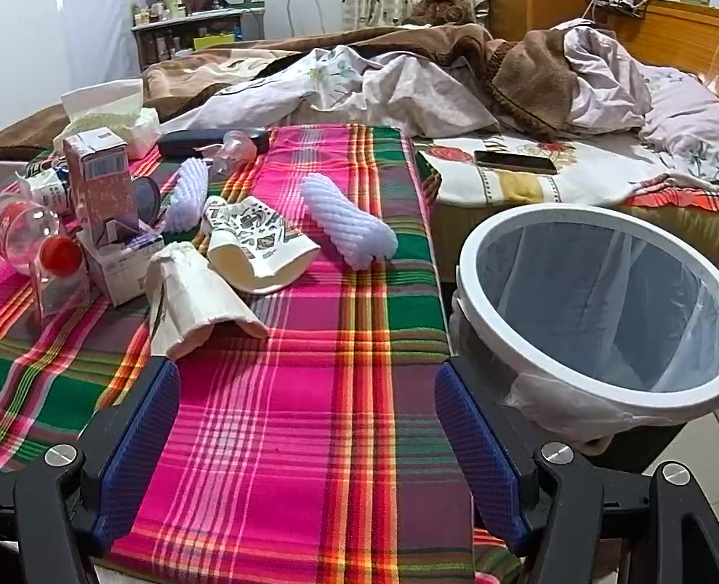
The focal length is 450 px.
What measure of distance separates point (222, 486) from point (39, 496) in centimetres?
13.1

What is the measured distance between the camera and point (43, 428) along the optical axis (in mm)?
191

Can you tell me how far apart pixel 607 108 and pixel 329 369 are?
37.38 inches

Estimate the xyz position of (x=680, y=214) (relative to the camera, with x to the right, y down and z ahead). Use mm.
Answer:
(613, -125, 678)

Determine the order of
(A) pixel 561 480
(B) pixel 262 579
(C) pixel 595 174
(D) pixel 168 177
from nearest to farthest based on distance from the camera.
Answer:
(A) pixel 561 480 → (B) pixel 262 579 → (D) pixel 168 177 → (C) pixel 595 174

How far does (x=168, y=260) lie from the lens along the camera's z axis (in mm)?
255

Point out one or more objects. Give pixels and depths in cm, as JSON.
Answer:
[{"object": "patterned cup", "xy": [259, 243], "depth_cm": 31.8}, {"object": "white-rimmed bin", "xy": [605, 308], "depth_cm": 40.2}, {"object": "phone", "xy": [517, 163], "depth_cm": 78.5}, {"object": "white foam sleeve", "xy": [350, 221], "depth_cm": 31.2}]

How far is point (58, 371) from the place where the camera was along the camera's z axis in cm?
22.3

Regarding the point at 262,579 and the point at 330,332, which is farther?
the point at 330,332

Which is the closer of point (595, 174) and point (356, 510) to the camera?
point (356, 510)

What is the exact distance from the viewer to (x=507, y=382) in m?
0.25

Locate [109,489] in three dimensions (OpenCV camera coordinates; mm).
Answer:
(-43, 37, 66)

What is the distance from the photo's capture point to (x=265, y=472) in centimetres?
18.7

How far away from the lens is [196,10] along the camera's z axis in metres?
2.19

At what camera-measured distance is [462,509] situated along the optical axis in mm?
175

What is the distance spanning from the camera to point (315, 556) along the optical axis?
0.15 metres

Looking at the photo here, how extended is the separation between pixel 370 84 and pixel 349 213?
642 millimetres

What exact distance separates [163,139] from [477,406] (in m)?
0.55
